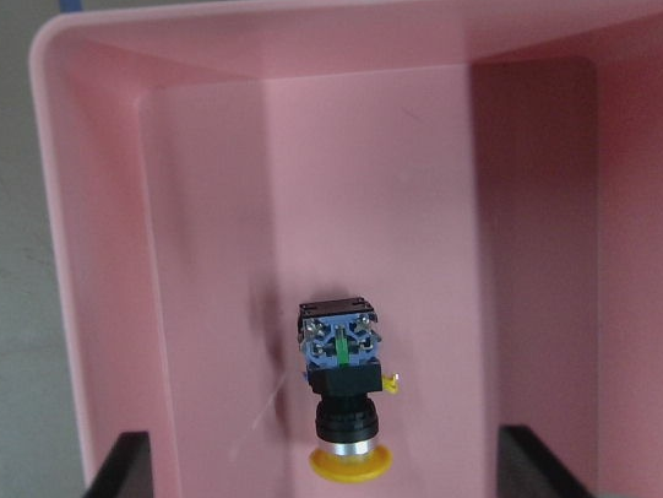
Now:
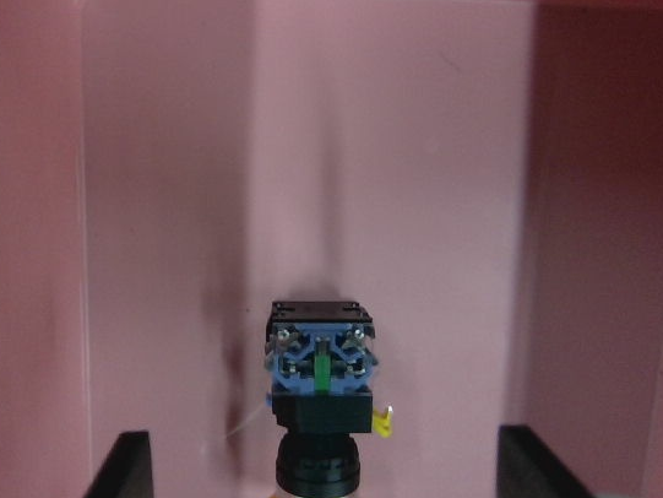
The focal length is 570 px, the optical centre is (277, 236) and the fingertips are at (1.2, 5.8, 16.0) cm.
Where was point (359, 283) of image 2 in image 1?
[362, 284]
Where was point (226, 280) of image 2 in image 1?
[263, 294]
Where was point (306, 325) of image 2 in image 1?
[327, 318]
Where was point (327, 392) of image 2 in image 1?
[347, 364]
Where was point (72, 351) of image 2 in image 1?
[155, 357]
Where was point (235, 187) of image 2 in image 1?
[263, 223]
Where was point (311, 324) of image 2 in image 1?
[330, 317]
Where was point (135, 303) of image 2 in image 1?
[197, 316]
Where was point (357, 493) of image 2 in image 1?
[377, 438]
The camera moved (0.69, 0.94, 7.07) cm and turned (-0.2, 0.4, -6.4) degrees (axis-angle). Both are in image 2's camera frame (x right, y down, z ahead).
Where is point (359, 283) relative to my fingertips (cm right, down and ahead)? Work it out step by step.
In image 1: (362, 284)
Lens distortion: small
Without the rotation = (362, 284) rotated by (0.2, -0.4, 6.4) degrees = (352, 291)
Parallax in y = 291 - 283 = 8 px, too small to triangulate
Estimated depth: about 20.9 cm
Right of the camera = (x - centre x) * depth / focal length = (359 - 277) * 20.9 / 570 = 3.0 cm
Down from the camera = (y - centre y) * depth / focal length = (283 - 236) * 20.9 / 570 = 1.7 cm
Offset = (right, down, depth) - fingertips = (3.0, 1.7, 20.9) - (1.2, 5.8, 16.0) = (1.8, -4.1, 4.9) cm
If I closed now, would that point be between the fingertips? no
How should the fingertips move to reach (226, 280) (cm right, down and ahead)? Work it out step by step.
In image 1: (263, 294)
Lens distortion: small
Without the rotation = (263, 294) rotated by (0.2, -0.4, 6.4) degrees = (253, 290)
Parallax in x = 253 - 226 = 27 px
Pixels from centre = 253 - 277 = -24 px
Depth = (focal length * move right - pixels from centre * move ahead) / parallax = (570 * 0.69 - (-24) * 7.07) / 27 = (393.3 - (-169.68)) / 27 = 562.98 / 27 = 20.9 cm
Right of the camera = (x - centre x) * depth / focal length = (226 - 277) * 20.9 / 570 = -1.9 cm
Down from the camera = (y - centre y) * depth / focal length = (280 - 236) * 20.9 / 570 = 1.6 cm
Offset = (right, down, depth) - fingertips = (-1.9, 1.6, 20.9) - (1.2, 5.8, 16.0) = (-3.1, -4.2, 4.9) cm
If I closed now, would that point be between the fingertips? no
